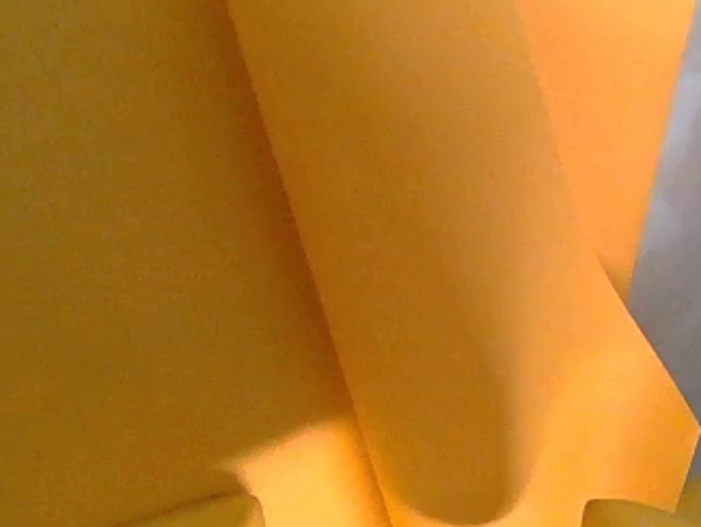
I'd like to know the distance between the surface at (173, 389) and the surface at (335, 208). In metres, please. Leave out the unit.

0.023

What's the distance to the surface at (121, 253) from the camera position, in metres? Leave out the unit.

0.075

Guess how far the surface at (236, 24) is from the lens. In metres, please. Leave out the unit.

0.073

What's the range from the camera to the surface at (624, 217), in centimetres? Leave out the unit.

12.5

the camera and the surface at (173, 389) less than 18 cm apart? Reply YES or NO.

YES

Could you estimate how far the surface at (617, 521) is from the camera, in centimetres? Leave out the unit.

8.3

